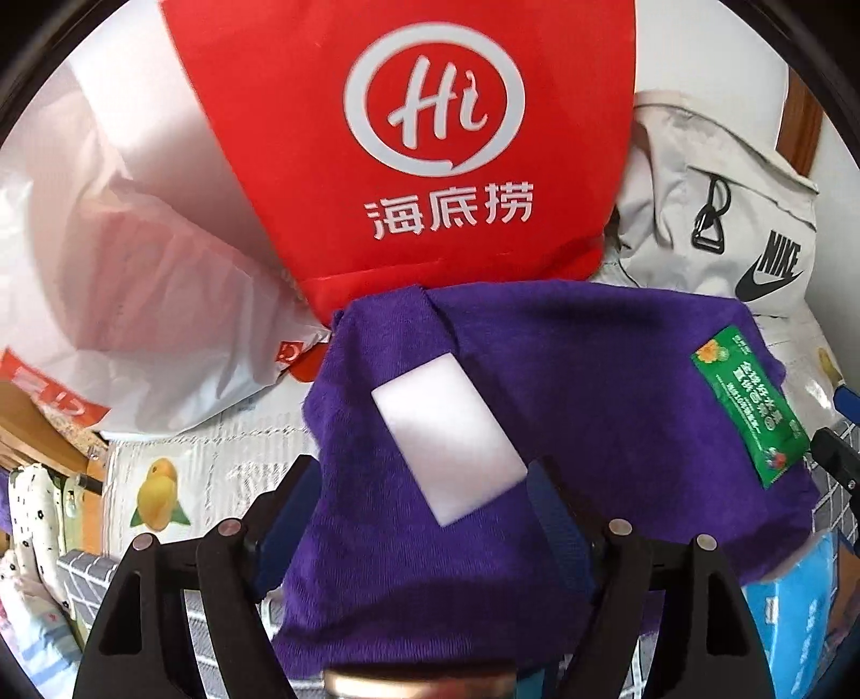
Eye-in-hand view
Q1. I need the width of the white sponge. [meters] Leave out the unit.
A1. 0.049

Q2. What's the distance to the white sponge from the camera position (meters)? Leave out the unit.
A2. 0.157

